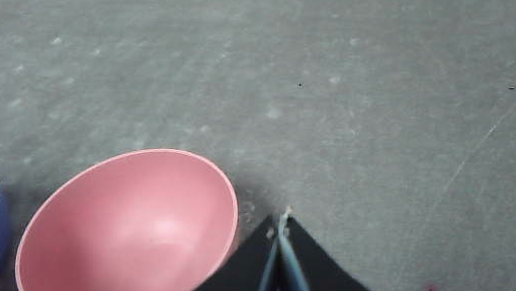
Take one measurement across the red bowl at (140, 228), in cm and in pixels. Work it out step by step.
True size ~ 14.5 cm
Edge pixels: (22, 238), (236, 226)
Apparent size = sqrt((236 - 22)**2 + (238 - 226)**2) = 214 px
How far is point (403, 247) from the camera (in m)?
0.360
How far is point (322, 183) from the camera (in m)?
0.418
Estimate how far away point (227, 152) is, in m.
0.458
